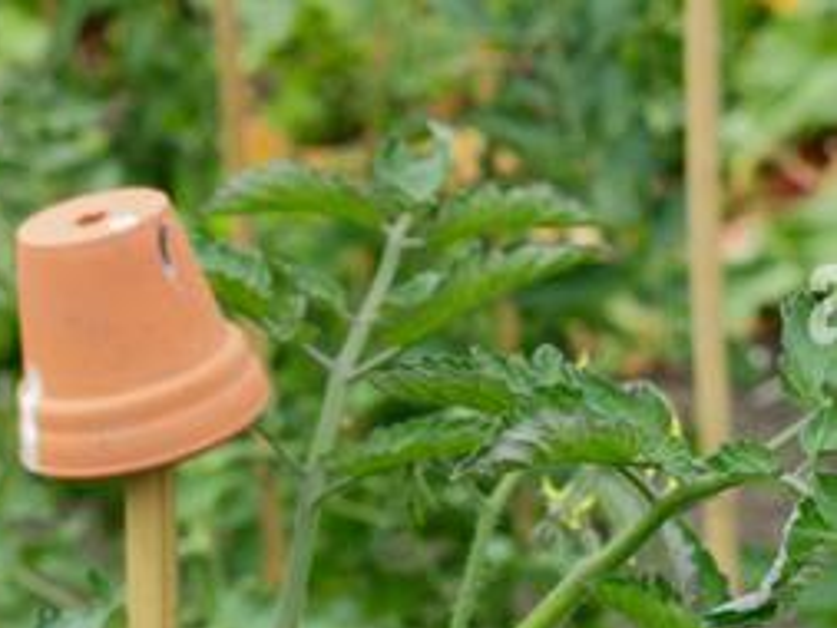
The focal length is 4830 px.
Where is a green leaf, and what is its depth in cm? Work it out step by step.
Position in the image: (600, 434)
Edges: (491, 447), (676, 428)
Span in the image = √((676 − 491)² + (447 − 428)²) = 186 px
Real span ≈ 4.4 cm
Distance = focal length × real span / span in the image = 4830 × 4.4 / 186 = 114.3 cm
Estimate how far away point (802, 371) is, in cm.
115.7
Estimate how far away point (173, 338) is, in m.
1.313
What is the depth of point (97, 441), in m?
1.313
